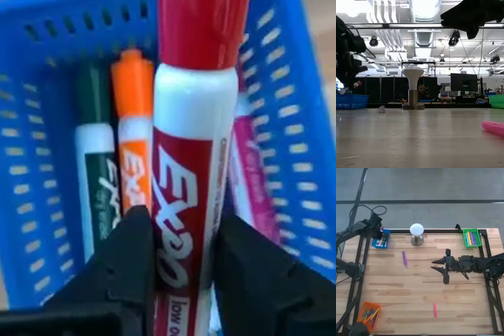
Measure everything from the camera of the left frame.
From where this photo was taken, how far away is the pink marker near x=256, y=188?
17.0 cm
Estimate the distance from the camera to the point at x=323, y=53.
18.9 cm
Give the depth of the point at x=174, y=82 relative to the camera.
7.1 cm
